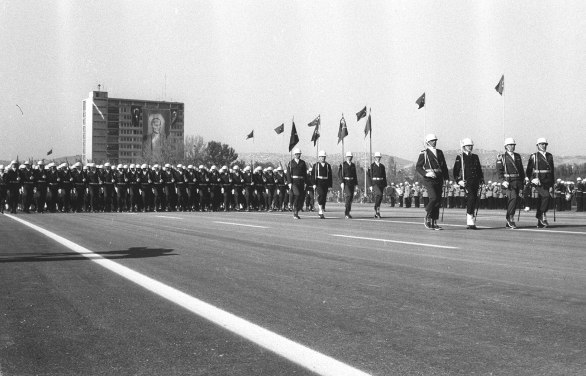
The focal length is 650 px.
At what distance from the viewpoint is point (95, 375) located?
151 inches

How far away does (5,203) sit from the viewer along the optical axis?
28.8 m

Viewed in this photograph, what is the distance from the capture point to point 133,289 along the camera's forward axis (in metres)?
6.74

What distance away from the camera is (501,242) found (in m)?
11.7

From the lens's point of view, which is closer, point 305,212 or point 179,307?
point 179,307

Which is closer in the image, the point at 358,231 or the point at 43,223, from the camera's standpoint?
the point at 358,231

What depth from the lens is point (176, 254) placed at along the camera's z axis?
996 centimetres

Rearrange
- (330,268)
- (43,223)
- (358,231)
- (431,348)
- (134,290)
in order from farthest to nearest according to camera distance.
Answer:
(43,223), (358,231), (330,268), (134,290), (431,348)

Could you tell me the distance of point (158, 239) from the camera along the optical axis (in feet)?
41.8

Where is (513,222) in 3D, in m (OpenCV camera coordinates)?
(5.30, 0.82, 15.72)

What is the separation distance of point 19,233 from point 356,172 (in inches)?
488

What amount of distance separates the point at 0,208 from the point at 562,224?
73.9ft

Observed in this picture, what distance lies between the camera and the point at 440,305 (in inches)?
233

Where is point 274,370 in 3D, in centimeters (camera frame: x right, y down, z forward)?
(-11, 110, 393)

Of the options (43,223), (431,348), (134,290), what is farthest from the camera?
(43,223)

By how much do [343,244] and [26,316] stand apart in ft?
22.0

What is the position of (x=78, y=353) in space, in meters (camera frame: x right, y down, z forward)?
(-1.42, 1.09, 4.31)

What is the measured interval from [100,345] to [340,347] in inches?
65.1

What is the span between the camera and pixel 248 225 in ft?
55.6

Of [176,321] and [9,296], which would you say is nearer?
[176,321]

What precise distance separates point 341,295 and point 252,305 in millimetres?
973

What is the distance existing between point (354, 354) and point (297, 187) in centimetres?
1801

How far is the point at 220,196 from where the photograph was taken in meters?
34.1
